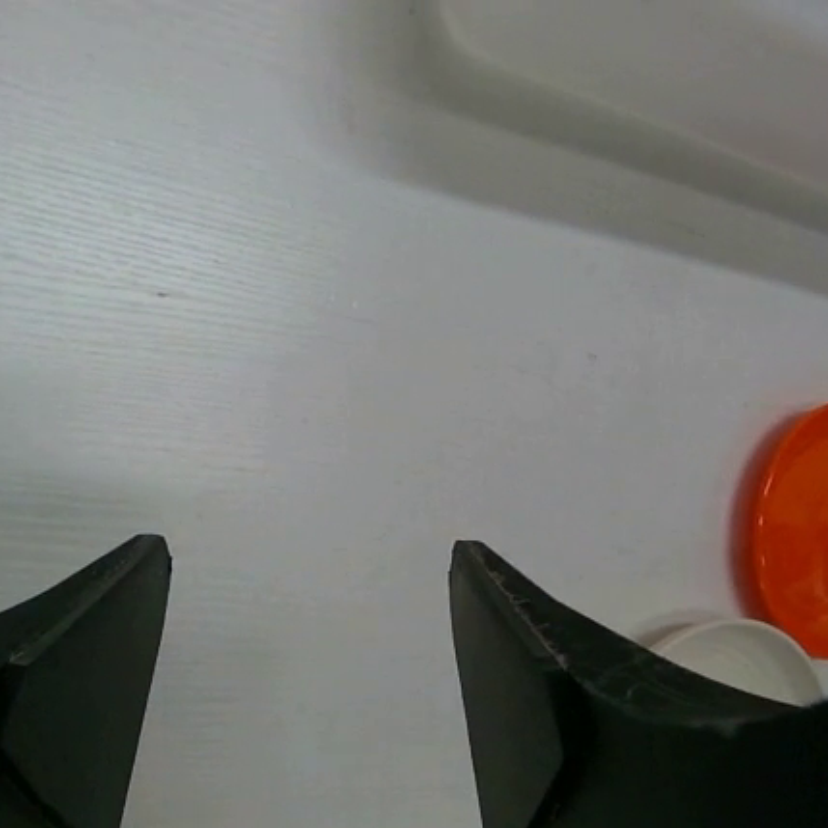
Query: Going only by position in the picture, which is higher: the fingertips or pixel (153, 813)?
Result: the fingertips
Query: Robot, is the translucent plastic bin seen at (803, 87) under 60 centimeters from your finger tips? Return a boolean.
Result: true
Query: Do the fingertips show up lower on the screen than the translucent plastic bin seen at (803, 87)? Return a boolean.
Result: true
